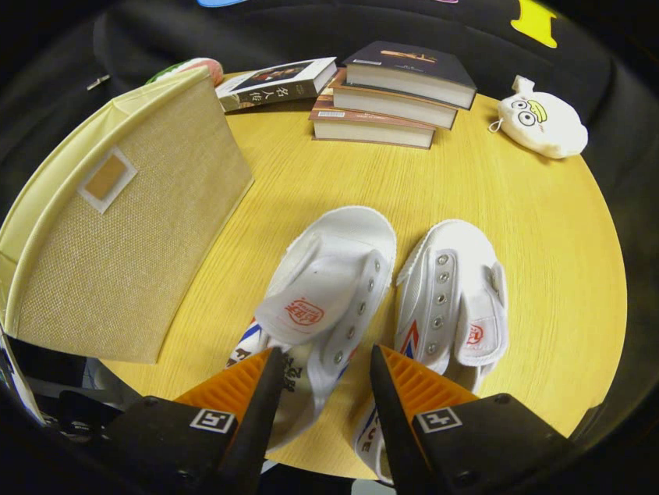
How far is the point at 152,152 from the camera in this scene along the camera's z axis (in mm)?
145

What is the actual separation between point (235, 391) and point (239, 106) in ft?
1.509

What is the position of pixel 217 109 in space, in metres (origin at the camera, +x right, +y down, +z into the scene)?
(-0.106, -0.148, 0.190)

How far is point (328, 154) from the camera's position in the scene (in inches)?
12.53

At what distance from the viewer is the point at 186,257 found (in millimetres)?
226

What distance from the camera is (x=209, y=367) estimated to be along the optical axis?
201 mm

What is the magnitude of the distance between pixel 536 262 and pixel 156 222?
1.253 feet

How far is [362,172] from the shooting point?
29.9cm

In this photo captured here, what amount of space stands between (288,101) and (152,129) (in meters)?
0.334

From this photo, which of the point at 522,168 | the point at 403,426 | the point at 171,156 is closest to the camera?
the point at 403,426

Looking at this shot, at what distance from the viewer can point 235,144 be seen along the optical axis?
0.800 feet

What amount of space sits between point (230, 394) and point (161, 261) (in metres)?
0.160

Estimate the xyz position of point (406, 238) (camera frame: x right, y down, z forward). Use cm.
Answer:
(7.9, -1.1, 25.3)

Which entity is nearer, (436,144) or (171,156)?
(171,156)

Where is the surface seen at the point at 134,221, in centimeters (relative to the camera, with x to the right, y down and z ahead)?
(-14.7, -2.3, 15.1)

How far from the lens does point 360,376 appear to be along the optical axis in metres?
0.190

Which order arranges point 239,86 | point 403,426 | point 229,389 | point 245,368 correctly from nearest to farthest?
point 403,426
point 229,389
point 245,368
point 239,86

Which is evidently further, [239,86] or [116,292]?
[239,86]

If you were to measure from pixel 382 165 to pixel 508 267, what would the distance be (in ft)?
0.673

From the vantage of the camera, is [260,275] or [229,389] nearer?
[229,389]

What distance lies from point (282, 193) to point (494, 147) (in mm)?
335

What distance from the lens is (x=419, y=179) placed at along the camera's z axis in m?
0.288

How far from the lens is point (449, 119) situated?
0.876ft
